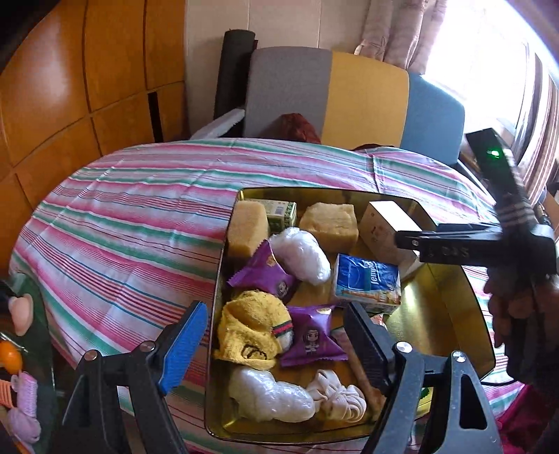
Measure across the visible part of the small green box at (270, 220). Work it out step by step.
Real size ~ 4.2 cm
Endpoints: (270, 233), (271, 200)
Apparent size = sqrt((271 - 270)**2 + (233 - 200)**2) = 33 px
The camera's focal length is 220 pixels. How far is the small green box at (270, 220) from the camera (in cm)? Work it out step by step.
Distance = focal length * real size / apparent size = 220 * 4.2 / 33 = 28.0 cm
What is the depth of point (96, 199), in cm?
34.6
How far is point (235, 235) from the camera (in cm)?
20.9
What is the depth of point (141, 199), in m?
0.345
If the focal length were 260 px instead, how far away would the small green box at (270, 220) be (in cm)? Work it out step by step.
Distance = focal length * real size / apparent size = 260 * 4.2 / 33 = 33.1 cm
